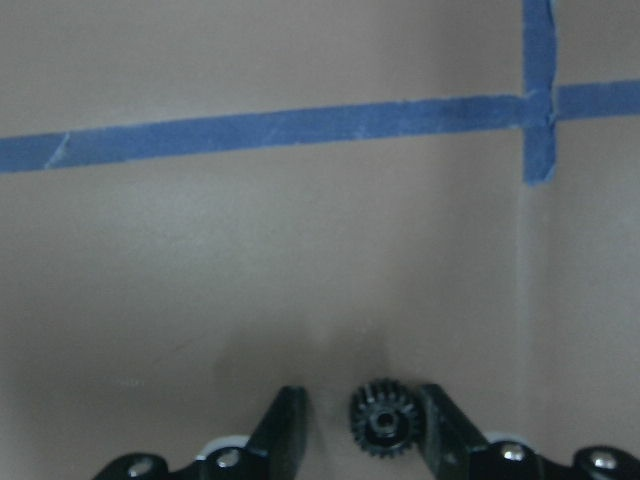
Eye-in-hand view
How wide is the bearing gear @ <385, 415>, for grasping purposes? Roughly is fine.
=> 22 millimetres
